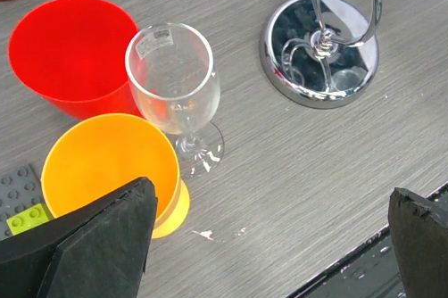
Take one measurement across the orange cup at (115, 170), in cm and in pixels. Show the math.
Real size ≈ 8.7 cm
Edges: (47, 156), (185, 185)
Size in the image = √((185 - 47)² + (185 - 156)²) = 141 px
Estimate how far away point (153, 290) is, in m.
0.383
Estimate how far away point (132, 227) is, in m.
0.122
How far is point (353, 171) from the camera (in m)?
0.448
